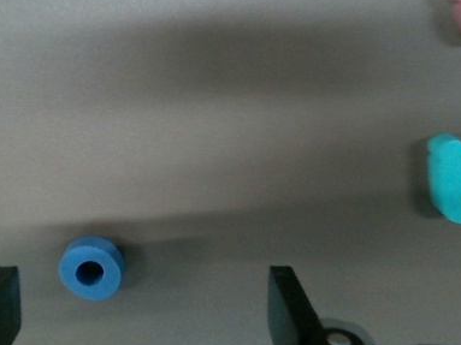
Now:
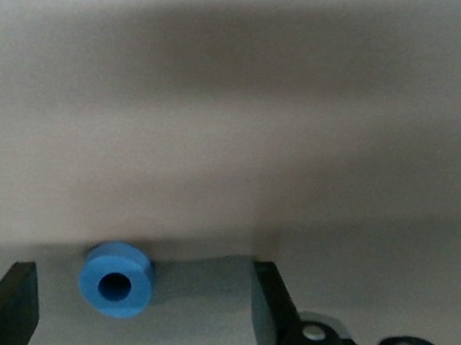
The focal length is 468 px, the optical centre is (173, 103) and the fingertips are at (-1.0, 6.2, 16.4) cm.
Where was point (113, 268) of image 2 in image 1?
[88, 257]
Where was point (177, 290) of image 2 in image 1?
[144, 274]
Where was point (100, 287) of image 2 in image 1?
[77, 274]
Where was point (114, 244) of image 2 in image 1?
[89, 237]
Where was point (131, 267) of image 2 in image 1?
[103, 256]
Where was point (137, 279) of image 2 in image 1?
[109, 266]
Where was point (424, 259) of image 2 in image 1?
[345, 241]
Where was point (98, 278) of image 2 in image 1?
[75, 266]
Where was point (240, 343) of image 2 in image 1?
[199, 319]
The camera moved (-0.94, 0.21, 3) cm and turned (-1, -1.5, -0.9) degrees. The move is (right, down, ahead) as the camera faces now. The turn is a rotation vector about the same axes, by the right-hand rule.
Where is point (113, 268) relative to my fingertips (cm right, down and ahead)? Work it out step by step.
Match in image 1: (88, 257)
Lens distortion: small
With the camera's turn undone = (88, 257) rotated by (1, 1.5, 0.9) degrees = (99, 246)
Disparity in y = 246 - 268 = -22 px
Pixels from centre = 246 - 103 = 143 px
Depth = (focal length * move down - pixels from centre * move ahead) / disparity = (468 * 0.21 - 143 * 3) / (-22) = (98.28 - 429) / (-22) = -330.72 / (-22) = 15.0 cm
Right of the camera = (x - centre x) * depth / focal length = (113 - 173) * 15.0 / 468 = -1.9 cm
Down from the camera = (y - centre y) * depth / focal length = (268 - 103) * 15.0 / 468 = 5.3 cm
Offset = (right, down, depth) - fingertips = (-1.9, 5.3, 15.0) - (-1.0, 6.2, 16.4) = (-0.9, -0.9, -1.4) cm
Would closing now pinch that exact spot? maybe
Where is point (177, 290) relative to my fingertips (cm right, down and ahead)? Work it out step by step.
Match in image 1: (144, 274)
Lens distortion: small
With the camera's turn undone = (144, 274) rotated by (1, 1.5, 0.9) degrees = (154, 264)
Disparity in y = 264 - 290 = -26 px
Pixels from centre = 264 - 103 = 161 px
Depth = (focal length * move down - pixels from centre * move ahead) / disparity = (468 * 0.21 - 161 * 3) / (-26) = (98.28 - 483) / (-26) = -384.72 / (-26) = 14.8 cm
Right of the camera = (x - centre x) * depth / focal length = (177 - 173) * 14.8 / 468 = 0.1 cm
Down from the camera = (y - centre y) * depth / focal length = (290 - 103) * 14.8 / 468 = 5.9 cm
Offset = (right, down, depth) - fingertips = (0.1, 5.9, 14.8) - (-1.0, 6.2, 16.4) = (1.1, -0.3, -1.6) cm
Would closing now pinch that exact spot? yes
